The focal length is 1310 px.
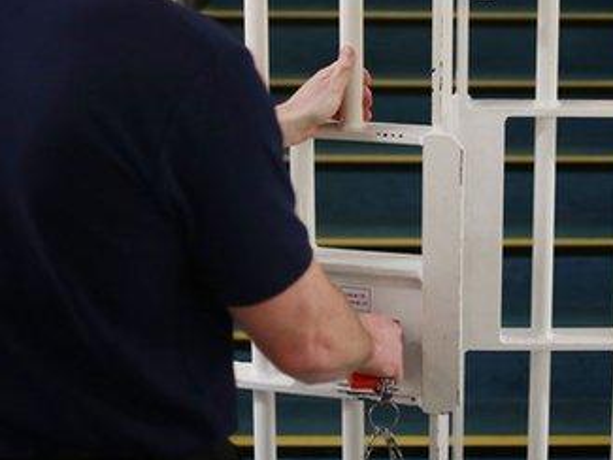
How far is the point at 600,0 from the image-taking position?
3964mm

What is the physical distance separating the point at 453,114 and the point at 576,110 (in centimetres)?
22

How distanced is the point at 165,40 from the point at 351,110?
567 millimetres

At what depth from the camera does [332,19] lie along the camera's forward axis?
3754mm

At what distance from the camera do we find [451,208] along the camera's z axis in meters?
1.68

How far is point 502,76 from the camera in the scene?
12.4 ft

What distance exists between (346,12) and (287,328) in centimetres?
58

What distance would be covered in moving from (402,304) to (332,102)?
0.92 feet

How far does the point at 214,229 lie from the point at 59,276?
15 centimetres

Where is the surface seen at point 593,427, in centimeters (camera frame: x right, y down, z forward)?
(70, 48, 316)

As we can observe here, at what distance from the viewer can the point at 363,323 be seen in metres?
1.65

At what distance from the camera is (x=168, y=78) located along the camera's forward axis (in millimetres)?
1195

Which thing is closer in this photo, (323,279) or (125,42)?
(125,42)

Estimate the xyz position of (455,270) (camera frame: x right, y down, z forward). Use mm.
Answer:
(193, 52, 1686)

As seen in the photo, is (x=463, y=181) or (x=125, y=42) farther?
(x=463, y=181)

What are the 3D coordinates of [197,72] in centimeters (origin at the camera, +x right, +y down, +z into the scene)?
(-10, -14, 120)

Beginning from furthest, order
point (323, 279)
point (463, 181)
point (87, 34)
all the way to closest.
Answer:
point (463, 181)
point (323, 279)
point (87, 34)

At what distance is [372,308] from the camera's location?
1753 millimetres

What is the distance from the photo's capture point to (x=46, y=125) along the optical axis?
1.20 m

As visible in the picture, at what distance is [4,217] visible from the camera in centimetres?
124

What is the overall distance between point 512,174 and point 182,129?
2.49 m

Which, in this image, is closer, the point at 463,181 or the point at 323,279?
the point at 323,279

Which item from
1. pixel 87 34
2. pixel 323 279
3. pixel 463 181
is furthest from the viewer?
pixel 463 181
